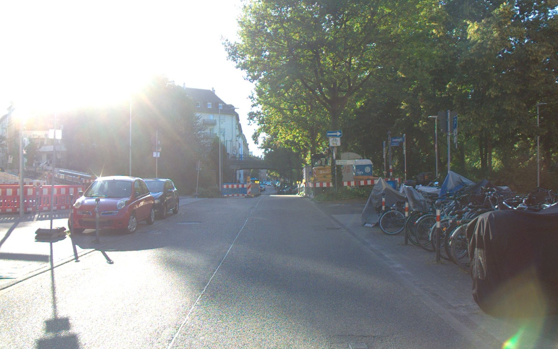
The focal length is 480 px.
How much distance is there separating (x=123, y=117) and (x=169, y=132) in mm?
5258

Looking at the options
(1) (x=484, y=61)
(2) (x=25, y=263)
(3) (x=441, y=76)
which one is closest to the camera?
(2) (x=25, y=263)

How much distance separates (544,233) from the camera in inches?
207

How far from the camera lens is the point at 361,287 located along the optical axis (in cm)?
661

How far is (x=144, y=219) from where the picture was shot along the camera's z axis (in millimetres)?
14991

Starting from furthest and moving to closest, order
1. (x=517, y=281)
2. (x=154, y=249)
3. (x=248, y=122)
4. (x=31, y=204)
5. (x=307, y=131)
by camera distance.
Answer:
(x=307, y=131)
(x=248, y=122)
(x=31, y=204)
(x=154, y=249)
(x=517, y=281)

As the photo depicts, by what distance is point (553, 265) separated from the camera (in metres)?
5.20

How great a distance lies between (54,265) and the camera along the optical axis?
9.00 m

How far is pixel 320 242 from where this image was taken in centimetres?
1103

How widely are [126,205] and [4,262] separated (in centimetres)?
450

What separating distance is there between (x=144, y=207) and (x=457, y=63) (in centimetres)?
2136

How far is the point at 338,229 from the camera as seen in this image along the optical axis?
13734mm

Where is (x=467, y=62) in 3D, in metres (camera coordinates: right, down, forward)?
(11.27, -6.37, 28.49)

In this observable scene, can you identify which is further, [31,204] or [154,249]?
[31,204]

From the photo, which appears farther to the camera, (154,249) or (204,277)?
(154,249)

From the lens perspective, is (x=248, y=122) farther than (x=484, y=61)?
Yes

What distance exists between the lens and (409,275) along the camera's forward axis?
7436 millimetres

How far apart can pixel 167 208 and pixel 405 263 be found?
11813 millimetres

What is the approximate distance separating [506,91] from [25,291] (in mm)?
27171

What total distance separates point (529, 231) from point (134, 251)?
7826mm

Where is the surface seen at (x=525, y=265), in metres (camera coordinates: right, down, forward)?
(2.69, 0.95, 5.20)

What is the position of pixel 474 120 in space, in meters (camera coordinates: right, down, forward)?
(11.45, -3.03, 27.87)

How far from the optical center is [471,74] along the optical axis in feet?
92.6
